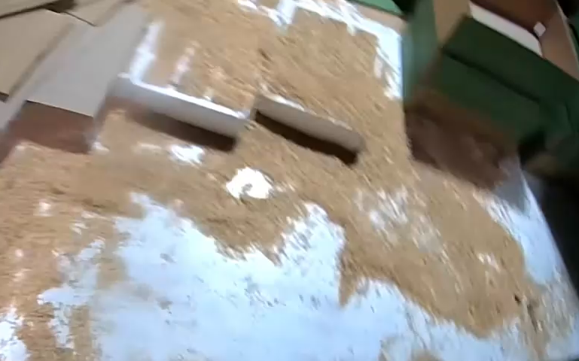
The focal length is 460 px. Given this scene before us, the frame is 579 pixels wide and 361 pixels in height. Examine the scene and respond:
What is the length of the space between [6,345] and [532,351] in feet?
2.926

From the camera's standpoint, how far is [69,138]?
2.246 ft

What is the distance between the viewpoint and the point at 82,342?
565mm

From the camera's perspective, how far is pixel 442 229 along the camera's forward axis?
0.773m

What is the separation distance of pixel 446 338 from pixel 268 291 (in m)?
0.312

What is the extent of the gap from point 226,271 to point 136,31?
41.8cm

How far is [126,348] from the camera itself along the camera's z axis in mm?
574

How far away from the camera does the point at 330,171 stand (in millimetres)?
761

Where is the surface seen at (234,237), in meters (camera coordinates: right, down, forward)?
(-0.082, 0.085, 0.684)

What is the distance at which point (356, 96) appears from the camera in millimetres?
761

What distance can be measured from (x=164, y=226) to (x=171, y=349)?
183 millimetres

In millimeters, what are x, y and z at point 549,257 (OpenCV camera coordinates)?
(538, 116, 818)

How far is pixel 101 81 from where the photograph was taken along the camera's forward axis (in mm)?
657

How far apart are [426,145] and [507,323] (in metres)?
0.342

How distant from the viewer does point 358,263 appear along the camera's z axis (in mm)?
714

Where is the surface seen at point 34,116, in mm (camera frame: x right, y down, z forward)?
(-410, -122, 680)

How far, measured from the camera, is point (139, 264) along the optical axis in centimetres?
63.2
